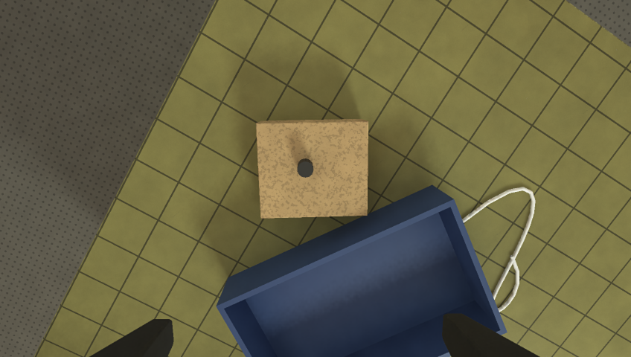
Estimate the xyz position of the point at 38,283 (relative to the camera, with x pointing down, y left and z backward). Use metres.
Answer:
(0.340, 0.895, -1.198)

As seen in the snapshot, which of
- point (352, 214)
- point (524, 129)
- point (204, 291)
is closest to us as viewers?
point (352, 214)

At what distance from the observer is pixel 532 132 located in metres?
0.461

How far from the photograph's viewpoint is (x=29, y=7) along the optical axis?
1029mm

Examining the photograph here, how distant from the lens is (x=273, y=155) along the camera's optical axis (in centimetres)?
40.3

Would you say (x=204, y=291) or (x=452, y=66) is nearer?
(x=452, y=66)

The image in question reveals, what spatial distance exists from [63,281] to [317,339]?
1.076 m

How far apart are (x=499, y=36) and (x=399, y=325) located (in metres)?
0.388

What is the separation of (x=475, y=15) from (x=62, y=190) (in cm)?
121.4

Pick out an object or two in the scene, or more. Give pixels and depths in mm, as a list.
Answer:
- cap [305, 168]: 386 mm
- bin [364, 287]: 494 mm
- box [330, 161]: 407 mm

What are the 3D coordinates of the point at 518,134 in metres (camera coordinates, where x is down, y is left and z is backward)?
(-0.054, -0.252, -0.461)

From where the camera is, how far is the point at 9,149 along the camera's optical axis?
3.632 ft

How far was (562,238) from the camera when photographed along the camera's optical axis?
491 millimetres

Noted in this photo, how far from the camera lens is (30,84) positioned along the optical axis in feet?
3.514

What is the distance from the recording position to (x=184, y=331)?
1.646 feet

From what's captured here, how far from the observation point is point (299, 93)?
1.450ft

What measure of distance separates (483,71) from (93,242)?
0.527 meters

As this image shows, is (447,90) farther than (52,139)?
No
